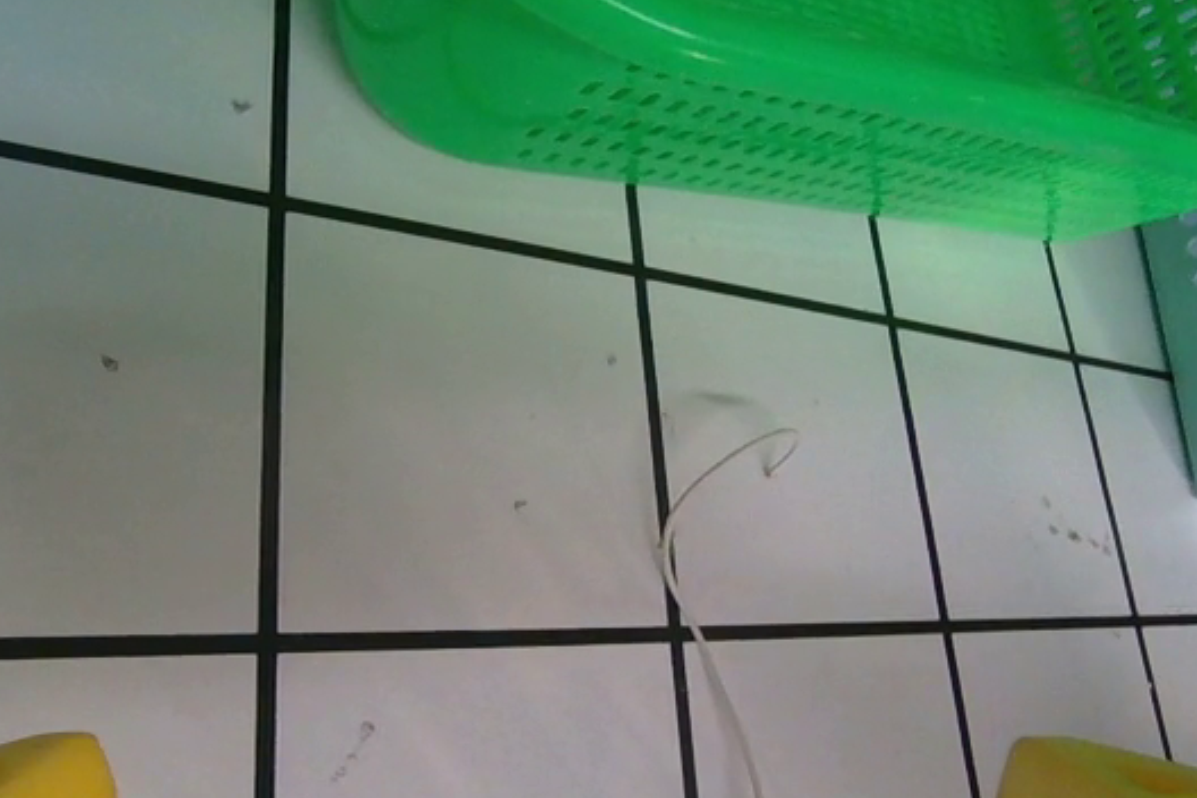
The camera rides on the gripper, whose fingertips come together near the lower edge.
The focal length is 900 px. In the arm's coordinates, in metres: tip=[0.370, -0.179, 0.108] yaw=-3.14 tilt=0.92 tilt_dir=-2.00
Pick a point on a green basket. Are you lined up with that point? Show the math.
Green basket: at (726, 64)
Spot straight below the gripper: (306, 775)
Gap right in the picture ≈ 0.037 m
Gap up in the picture ≈ 0.115 m
Picture right, in the arm's axes = (cos(yaw), sin(yaw)) = (cos(-3.14), sin(-3.14)) = (-1.000, -0.002)
Picture up, in the arm's axes = (-sin(yaw), cos(yaw)) = (0.002, -1.000)
Move = gap right × picture right + gap up × picture up = 0.037 × (-1.000, -0.002) + 0.115 × (0.002, -1.000) = (-0.037, -0.115) m
Target = tip + move = (0.370, -0.179) + (-0.037, -0.115) = (0.333, -0.294) m
Length of the move = √((-0.037)² + (-0.115)²) = 0.121 m
Lined up (within 0.02 m)? 0.121 ≥ 0.02, so no
